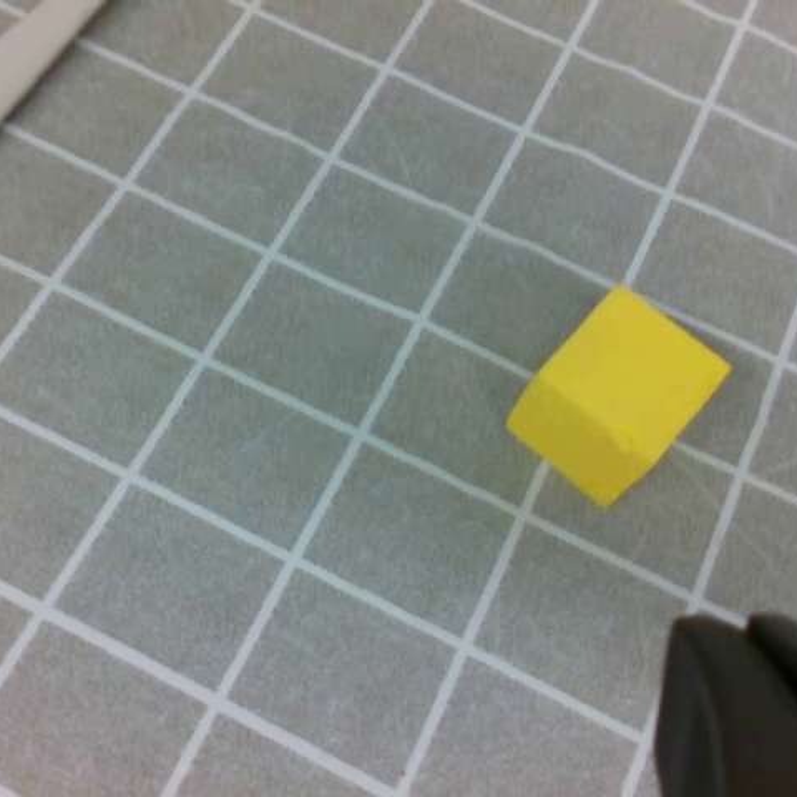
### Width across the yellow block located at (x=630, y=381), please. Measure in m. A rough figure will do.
0.05 metres.

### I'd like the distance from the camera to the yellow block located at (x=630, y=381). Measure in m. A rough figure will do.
0.24 metres.

